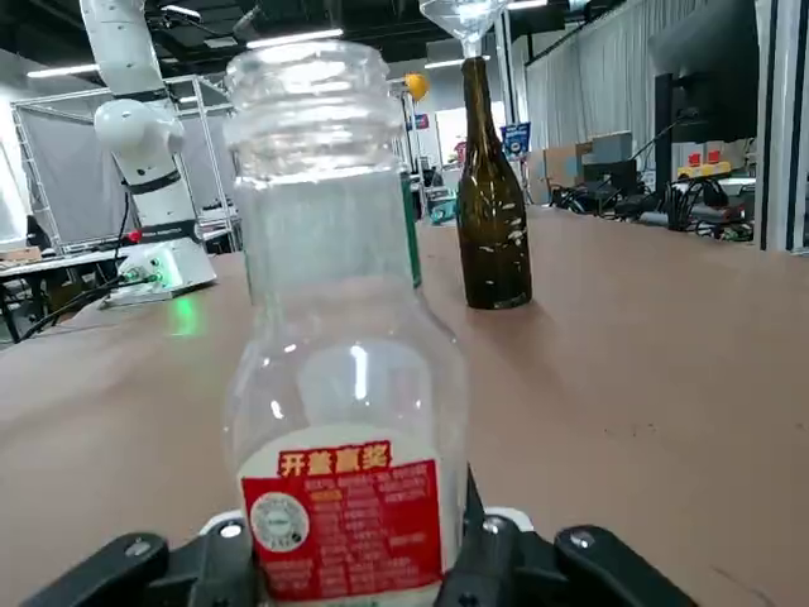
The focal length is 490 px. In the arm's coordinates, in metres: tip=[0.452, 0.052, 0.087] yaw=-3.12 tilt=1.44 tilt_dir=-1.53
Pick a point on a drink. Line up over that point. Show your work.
Drink: at (343, 378)
Going straight down, the gripper lands: below the picture
Offset right in the picture ≈ 0.003 m
Offset up in the picture ≈ -0.044 m (as if seen from straight overhead; perspective puts the point's pixel above the landing spot)
Picture right, in the arm's axes = (cos(yaw), sin(yaw)) = (cos(-3.12), sin(-3.12)) = (-1.000, -0.022)
Picture up, in the arm's axes = (-sin(yaw), cos(yaw)) = (0.022, -1.000)
Move = offset right · picture right + offset up · picture up = 0.003 · (-1.000, -0.022) + (-0.044) · (0.022, -1.000) = (-0.004, 0.044) m
New position = tip + move = (0.452, 0.052) + (-0.004, 0.044) = (0.448, 0.096) m
Length of the move = √((-0.004)² + 0.044²) = 0.044 m
Lined up before the move (within 0.02 m)? 0.044 ≥ 0.02, so no
